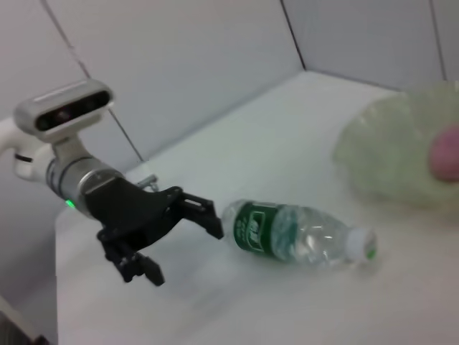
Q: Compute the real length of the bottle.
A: ~16.0 cm.
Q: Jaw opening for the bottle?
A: ~5.9 cm.
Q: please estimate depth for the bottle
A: ~44.3 cm.
